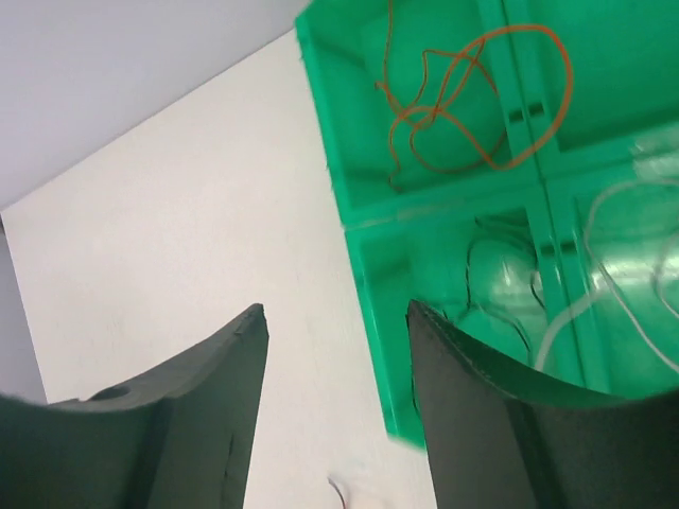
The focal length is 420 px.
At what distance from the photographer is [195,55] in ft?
1.145

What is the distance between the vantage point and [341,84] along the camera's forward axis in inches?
11.04

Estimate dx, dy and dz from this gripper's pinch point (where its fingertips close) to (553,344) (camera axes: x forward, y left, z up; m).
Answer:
(0.062, -0.111, -0.026)

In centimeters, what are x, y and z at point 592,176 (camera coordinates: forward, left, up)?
(19.3, -11.8, 3.9)

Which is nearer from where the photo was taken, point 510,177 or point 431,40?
point 510,177

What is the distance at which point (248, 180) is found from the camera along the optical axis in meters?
0.399

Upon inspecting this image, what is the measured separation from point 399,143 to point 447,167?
0.042m

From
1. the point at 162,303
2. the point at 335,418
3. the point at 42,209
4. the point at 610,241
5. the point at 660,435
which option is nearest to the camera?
the point at 660,435

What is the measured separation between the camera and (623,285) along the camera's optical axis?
9.97 inches

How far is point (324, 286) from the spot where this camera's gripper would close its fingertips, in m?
0.223

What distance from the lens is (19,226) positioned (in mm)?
663

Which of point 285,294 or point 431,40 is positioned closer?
point 431,40

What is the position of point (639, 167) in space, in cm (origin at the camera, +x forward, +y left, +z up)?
(18.4, -13.4, 4.2)

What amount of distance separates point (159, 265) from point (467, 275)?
36.1cm

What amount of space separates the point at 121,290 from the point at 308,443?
1.047 feet

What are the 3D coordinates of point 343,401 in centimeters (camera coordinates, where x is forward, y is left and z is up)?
(38.0, -0.2, -13.0)

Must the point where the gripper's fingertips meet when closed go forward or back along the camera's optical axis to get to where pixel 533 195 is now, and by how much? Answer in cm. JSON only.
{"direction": "forward", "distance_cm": 5.7}

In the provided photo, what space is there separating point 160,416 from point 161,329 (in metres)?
0.488

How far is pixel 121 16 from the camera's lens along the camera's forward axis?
0.919 feet

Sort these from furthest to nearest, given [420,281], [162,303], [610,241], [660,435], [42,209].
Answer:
[42,209] → [162,303] → [420,281] → [610,241] → [660,435]

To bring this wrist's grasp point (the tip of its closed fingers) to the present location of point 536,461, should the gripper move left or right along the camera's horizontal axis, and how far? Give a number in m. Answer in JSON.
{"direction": "right", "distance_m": 0.028}

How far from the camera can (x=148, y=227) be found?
49.0cm

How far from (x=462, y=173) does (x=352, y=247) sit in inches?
3.97

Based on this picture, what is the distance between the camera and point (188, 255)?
0.460 m

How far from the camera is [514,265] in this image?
28.3 centimetres

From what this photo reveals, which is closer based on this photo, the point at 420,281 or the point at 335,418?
the point at 420,281

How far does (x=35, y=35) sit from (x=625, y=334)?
0.435 metres
